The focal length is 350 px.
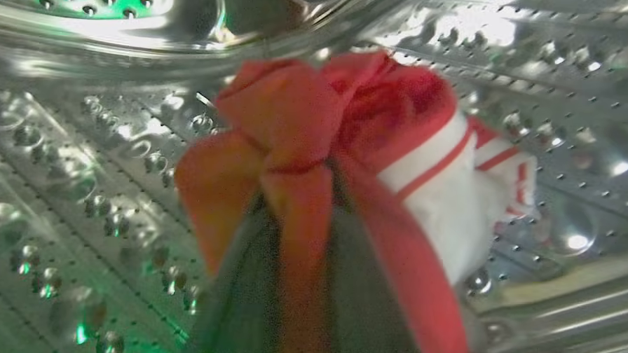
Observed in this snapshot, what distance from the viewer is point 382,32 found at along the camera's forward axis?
0.29 m

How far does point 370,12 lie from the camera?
0.29 metres

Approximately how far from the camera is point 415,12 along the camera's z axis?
0.29 meters

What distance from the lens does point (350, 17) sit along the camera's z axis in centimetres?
29.8

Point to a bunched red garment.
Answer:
(294,110)

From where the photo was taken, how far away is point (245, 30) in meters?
0.30
